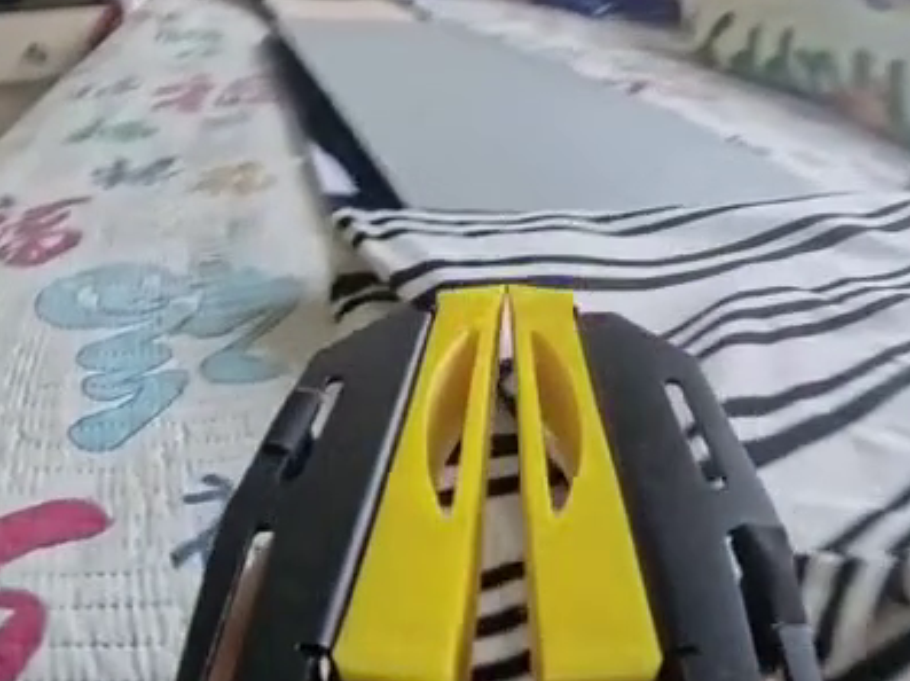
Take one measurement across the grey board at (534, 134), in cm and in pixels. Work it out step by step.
Physical span ≈ 78.0 cm
Edges: (325, 97), (806, 183)
Span in pixels = √((806 - 325)² + (183 - 97)²) = 489 px
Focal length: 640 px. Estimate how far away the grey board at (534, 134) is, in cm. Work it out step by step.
Depth = focal length · physical span / span in pixels = 640 · 78.0 / 489 = 102.1 cm
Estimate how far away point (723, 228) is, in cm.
72.3
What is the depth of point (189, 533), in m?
0.322
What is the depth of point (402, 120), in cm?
92.7
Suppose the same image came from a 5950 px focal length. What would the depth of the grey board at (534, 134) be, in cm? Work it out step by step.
Depth = focal length · physical span / span in pixels = 5950 · 78.0 / 489 = 949.1 cm
